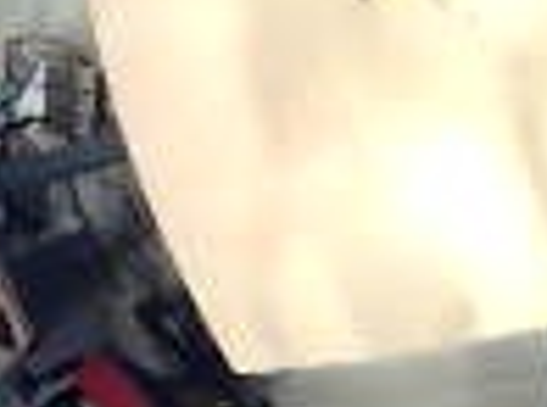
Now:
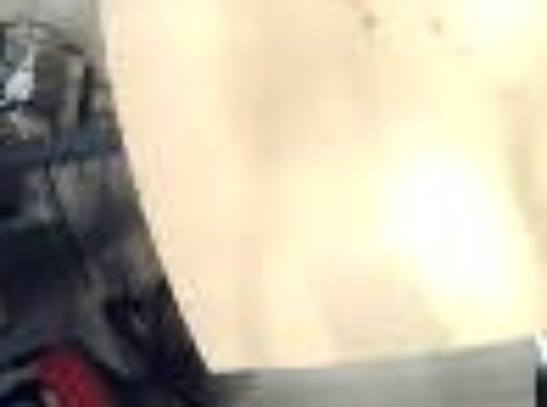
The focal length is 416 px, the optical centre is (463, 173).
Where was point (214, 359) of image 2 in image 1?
[239, 359]
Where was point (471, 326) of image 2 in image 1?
[500, 309]
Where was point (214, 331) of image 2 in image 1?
[237, 330]
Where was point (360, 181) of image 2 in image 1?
[369, 167]
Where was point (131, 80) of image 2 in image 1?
[132, 84]
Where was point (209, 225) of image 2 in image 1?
[222, 224]
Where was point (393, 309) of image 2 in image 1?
[414, 298]
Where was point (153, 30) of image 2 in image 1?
[148, 31]
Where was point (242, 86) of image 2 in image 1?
[241, 78]
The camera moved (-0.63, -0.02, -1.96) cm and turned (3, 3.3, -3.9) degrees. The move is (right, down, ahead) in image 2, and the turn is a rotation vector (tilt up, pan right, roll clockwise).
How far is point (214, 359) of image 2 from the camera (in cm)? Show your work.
Same point in image 1: (239, 359)
Lens distortion: too large to triangulate
Depth by eye ≈ 39.4 cm
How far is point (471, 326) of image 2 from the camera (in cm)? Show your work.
Same point in image 1: (500, 309)
Lens distortion: small
Corrected for the turn = (500, 309) rotated by (-3, -3.3, 3.9) degrees = (466, 335)
Parallax in y = 335 − 326 = 9 px, too small to triangulate
Depth by eye ≈ 32.8 cm
